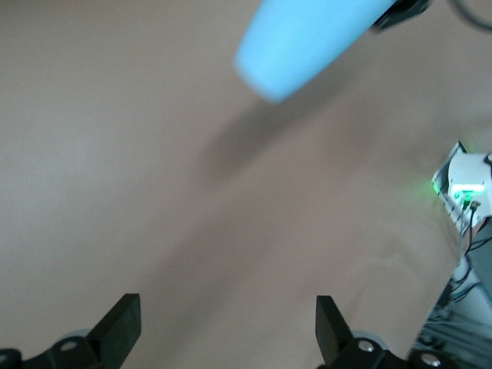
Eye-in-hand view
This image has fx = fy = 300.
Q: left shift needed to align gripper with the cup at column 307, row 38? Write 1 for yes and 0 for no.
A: 0
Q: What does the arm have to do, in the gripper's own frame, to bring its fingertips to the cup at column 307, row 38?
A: 7.1 cm right, 20.4 cm up, 16.0 cm forward
